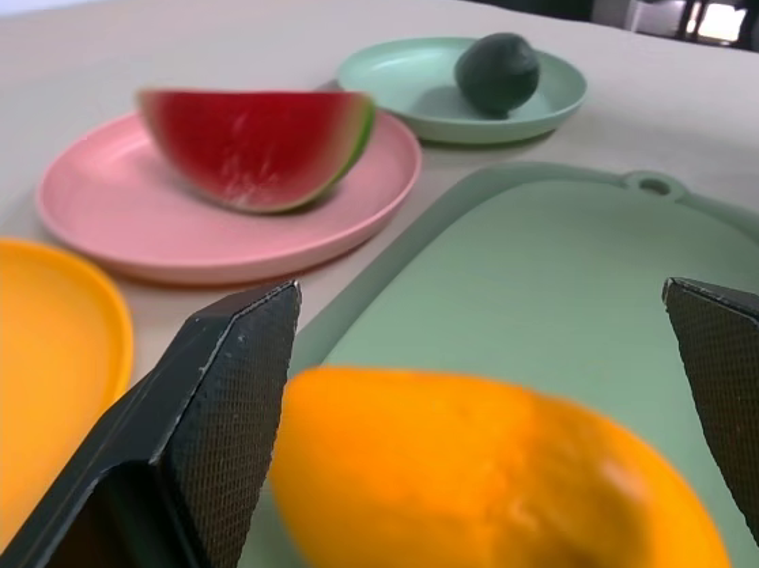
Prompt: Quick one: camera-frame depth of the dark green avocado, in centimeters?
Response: 37.8 cm

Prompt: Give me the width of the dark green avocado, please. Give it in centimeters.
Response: 6.0 cm

